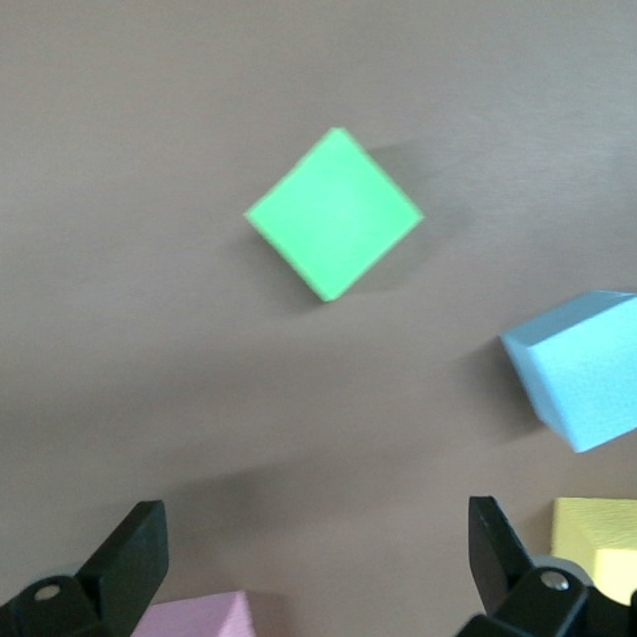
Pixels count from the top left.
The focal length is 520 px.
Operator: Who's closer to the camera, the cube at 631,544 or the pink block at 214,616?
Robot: The cube is in front.
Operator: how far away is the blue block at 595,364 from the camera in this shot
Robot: 24.9 centimeters, roughly.
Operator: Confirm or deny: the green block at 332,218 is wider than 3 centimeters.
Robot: yes
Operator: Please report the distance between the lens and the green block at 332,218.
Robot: It's 24.8 centimeters away.
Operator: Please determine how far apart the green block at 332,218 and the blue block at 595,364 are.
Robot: The distance is about 14.6 centimeters.
